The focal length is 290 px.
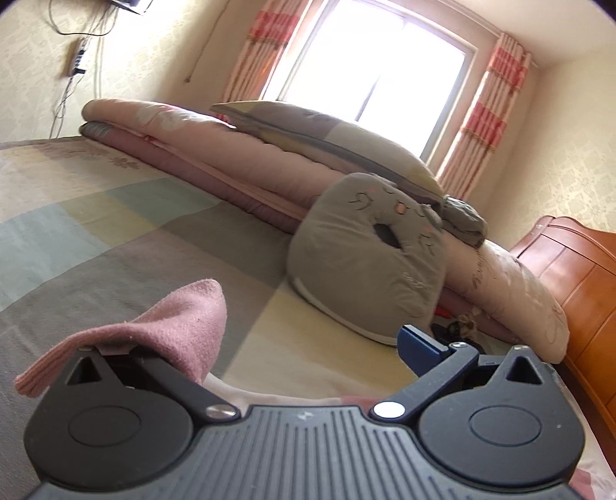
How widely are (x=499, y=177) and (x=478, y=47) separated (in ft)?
3.991

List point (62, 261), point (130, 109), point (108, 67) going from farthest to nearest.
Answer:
point (108, 67)
point (130, 109)
point (62, 261)

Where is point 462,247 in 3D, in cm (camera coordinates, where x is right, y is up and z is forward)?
(39.9, 3.0, 65.0)

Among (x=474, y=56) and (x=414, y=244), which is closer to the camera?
(x=414, y=244)

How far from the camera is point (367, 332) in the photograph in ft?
1.439

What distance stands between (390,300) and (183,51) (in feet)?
7.182

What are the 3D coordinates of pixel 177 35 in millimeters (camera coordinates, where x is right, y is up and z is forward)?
(-877, 1541, 1376)

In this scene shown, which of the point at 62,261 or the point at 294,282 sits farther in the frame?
the point at 294,282

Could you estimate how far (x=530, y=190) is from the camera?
61.07 inches

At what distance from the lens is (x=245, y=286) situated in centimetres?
42.6

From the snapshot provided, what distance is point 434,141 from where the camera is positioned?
208.5cm

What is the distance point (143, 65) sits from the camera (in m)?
1.294

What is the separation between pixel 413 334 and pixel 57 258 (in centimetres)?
39.6

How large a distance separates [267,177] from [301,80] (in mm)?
1968

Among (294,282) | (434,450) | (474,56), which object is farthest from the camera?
(474,56)

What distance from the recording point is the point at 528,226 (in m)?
1.474

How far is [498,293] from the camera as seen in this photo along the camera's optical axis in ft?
2.089

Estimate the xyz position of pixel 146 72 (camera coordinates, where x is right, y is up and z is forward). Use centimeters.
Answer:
(-103.2, 121.7, 136.1)

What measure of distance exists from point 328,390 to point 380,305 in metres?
0.181

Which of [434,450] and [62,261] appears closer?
[434,450]

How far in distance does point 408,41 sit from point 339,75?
0.718 metres

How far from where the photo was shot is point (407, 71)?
194.5 centimetres

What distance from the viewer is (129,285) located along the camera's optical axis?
30.6cm
